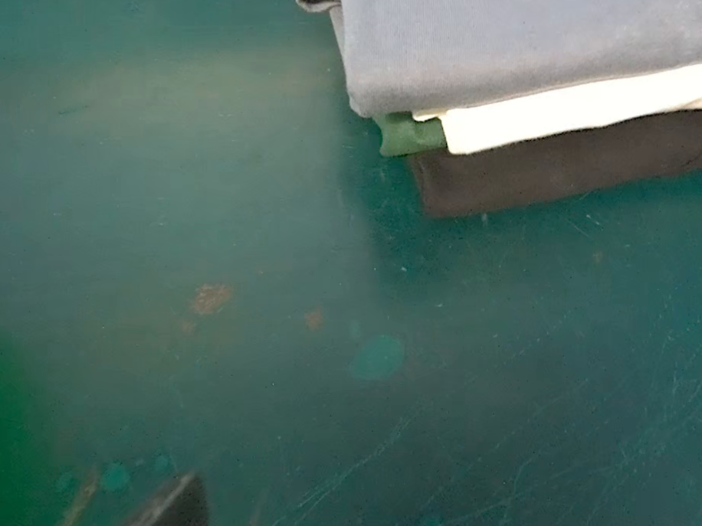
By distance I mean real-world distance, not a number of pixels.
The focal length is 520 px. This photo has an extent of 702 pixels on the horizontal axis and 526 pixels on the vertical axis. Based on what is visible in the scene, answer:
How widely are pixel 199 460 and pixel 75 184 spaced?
141 millimetres

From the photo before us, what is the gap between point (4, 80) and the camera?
304 mm

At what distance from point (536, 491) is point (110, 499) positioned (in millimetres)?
131

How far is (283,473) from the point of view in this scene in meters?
0.175

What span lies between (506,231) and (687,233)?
0.081 meters

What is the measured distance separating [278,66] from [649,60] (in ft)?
0.652

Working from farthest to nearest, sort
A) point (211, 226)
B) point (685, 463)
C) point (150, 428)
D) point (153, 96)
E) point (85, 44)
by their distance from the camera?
point (85, 44) → point (153, 96) → point (211, 226) → point (150, 428) → point (685, 463)

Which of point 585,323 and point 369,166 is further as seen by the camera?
point 369,166

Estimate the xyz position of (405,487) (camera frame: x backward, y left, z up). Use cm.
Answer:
(-16.7, -1.9, -6.6)

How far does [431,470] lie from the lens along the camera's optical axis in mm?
169

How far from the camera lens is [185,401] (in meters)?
0.192

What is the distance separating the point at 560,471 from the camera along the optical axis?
0.535 feet

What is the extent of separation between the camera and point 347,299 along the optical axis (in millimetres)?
207

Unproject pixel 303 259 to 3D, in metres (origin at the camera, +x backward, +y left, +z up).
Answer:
(-0.220, 0.018, 0.002)

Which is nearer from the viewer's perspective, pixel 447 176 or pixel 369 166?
pixel 447 176

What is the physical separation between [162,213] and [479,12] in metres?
0.155

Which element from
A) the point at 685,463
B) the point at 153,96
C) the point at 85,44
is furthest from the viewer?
the point at 85,44

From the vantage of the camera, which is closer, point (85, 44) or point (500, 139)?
point (500, 139)

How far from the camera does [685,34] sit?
16.3 centimetres

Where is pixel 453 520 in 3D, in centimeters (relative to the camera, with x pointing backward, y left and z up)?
(-16.0, -3.3, -7.3)

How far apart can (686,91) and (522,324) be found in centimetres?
10.6

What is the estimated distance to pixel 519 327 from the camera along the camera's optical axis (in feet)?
0.630

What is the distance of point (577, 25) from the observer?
170mm
